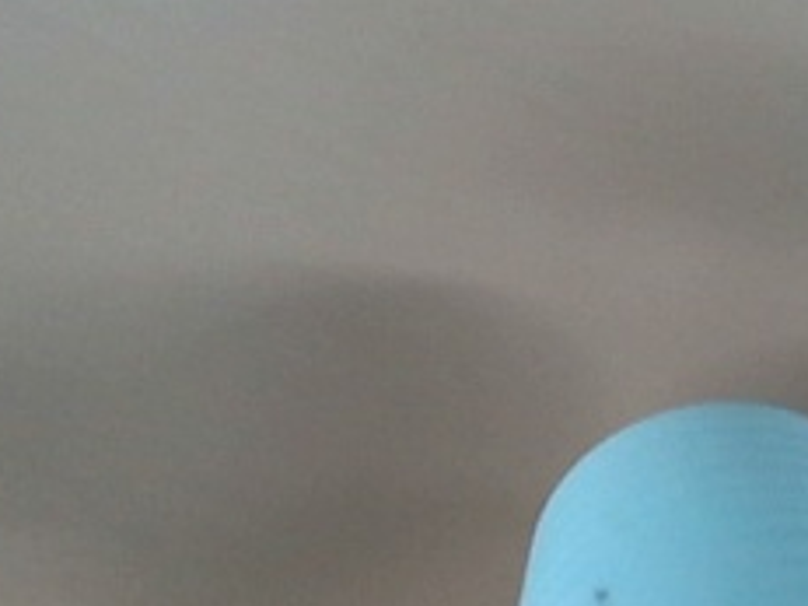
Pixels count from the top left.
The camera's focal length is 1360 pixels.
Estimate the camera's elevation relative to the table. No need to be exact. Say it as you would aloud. twenty-six centimetres
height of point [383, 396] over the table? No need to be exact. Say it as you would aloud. zero centimetres
